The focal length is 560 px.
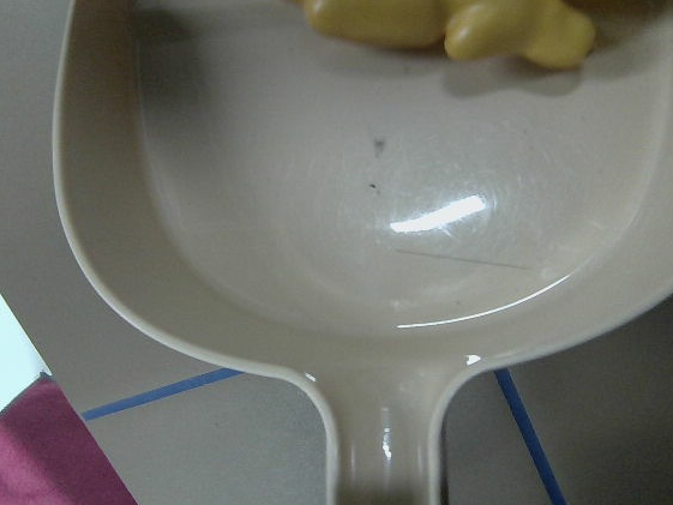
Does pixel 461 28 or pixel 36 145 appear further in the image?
pixel 36 145

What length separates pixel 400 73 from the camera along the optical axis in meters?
0.210

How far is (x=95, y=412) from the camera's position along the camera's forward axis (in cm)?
53.0

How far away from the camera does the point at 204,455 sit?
1.670 ft

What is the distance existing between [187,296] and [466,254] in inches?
3.72

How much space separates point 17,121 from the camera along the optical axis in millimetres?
442

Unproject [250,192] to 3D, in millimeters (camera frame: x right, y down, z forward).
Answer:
(-32, -22, 211)

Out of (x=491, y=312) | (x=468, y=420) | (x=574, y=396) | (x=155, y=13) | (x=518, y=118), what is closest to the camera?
(x=491, y=312)

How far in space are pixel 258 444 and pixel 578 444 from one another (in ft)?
0.858

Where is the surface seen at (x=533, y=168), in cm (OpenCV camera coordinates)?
(6.9, -2.9, 19.5)

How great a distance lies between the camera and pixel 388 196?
20.2 cm

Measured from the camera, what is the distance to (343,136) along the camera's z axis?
0.209 meters

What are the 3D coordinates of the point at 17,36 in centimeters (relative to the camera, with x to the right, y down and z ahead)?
(-23.4, -15.8, 41.6)

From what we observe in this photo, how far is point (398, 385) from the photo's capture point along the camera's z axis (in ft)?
0.483

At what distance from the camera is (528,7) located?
188 mm

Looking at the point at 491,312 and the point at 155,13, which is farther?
the point at 155,13

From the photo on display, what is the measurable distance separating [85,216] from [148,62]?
0.075 m

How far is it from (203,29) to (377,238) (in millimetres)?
109

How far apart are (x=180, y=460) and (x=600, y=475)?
1.188 feet

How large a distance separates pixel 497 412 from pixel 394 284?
263mm

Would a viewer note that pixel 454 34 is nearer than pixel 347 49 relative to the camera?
Yes

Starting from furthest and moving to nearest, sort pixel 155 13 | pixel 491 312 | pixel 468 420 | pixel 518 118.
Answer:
pixel 468 420 → pixel 155 13 → pixel 518 118 → pixel 491 312

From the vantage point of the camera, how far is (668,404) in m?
0.371
